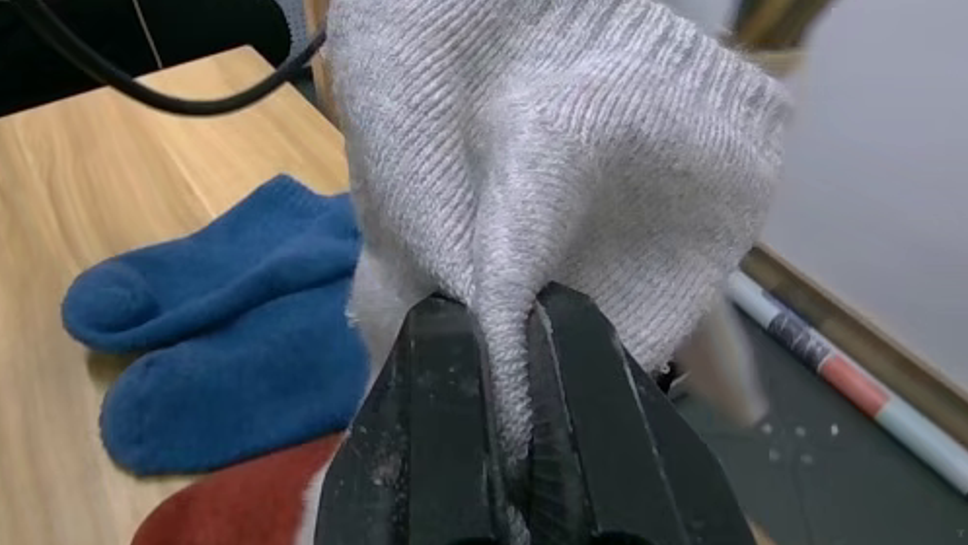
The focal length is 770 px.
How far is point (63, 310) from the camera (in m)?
0.350
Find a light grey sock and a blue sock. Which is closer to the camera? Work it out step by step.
Light grey sock: pixel (550, 129), depth ≈ 9.5 cm
Blue sock: pixel (285, 240), depth ≈ 40.4 cm
Compare the depths: 9.5 < 40.4
Closer to the camera: light grey sock
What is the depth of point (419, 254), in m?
0.095
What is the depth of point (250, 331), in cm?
35.5
